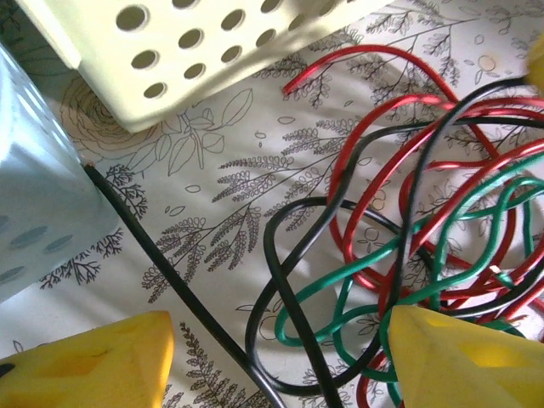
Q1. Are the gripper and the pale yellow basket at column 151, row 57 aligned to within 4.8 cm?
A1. no

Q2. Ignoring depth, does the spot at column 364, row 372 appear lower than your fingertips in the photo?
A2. Yes.

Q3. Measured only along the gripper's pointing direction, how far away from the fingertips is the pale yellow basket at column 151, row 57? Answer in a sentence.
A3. The forward offset of the pale yellow basket at column 151, row 57 from the gripper's fingertips along the tool axis is 33 mm.

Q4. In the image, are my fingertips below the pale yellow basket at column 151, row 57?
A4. Yes.

